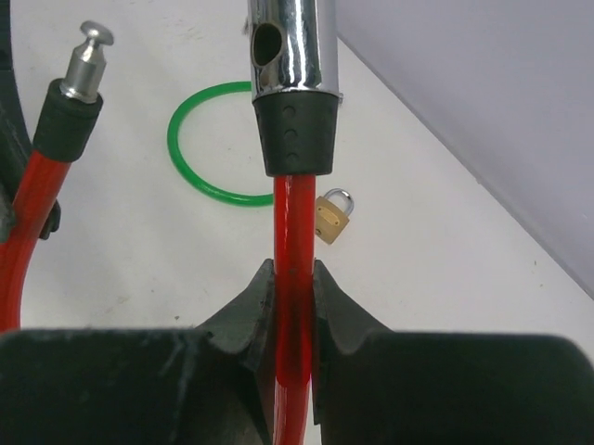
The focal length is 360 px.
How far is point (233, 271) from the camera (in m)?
0.381
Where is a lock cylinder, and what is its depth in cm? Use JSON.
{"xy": [293, 51], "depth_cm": 9.2}
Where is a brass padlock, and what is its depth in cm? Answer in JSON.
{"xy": [330, 218], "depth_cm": 42.6}
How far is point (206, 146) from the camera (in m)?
0.438
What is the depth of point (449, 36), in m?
0.515
